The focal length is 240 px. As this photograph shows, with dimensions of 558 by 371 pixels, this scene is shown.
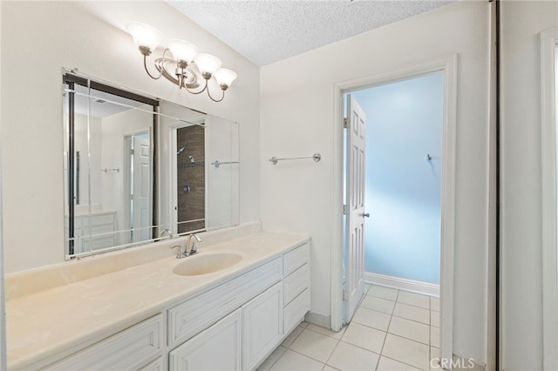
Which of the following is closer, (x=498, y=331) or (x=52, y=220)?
(x=52, y=220)

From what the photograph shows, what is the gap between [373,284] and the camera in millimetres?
2822

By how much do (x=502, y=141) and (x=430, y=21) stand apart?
0.95m

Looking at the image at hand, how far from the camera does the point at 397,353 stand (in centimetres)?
171

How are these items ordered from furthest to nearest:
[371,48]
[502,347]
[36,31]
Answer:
[371,48], [502,347], [36,31]

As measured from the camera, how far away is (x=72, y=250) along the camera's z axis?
3.82 feet

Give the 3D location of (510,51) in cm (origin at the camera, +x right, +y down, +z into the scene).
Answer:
(129, -75, 133)

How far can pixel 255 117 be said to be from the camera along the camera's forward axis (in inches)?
90.0

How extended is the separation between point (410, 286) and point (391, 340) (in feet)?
3.23

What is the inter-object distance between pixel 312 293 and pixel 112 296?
1529 millimetres

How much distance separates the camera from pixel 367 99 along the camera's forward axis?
284cm

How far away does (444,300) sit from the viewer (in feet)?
5.10

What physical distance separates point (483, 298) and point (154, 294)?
73.1 inches

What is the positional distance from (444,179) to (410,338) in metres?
1.27

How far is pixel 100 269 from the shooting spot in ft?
3.99

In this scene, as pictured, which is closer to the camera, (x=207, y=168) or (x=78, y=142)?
(x=78, y=142)

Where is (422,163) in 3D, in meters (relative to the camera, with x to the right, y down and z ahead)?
(1.54, -0.24, 2.56)

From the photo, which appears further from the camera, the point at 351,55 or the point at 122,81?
the point at 351,55

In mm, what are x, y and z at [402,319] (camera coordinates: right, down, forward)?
(1099, 1192, 2119)

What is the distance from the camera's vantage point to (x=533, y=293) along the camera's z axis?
49.2 inches

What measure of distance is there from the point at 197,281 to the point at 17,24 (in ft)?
4.47

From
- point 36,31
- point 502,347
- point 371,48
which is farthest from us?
point 371,48

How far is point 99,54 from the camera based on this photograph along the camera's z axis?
1.26m
